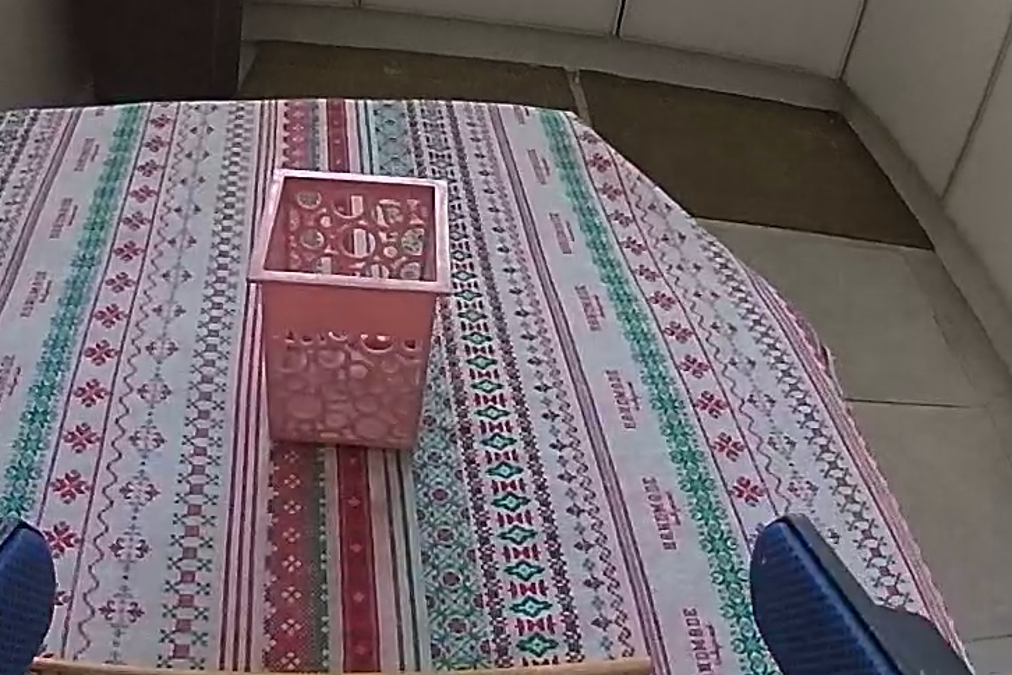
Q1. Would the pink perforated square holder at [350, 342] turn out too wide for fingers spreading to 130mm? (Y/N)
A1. N.

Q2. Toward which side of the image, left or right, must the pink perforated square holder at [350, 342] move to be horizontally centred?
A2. Right.

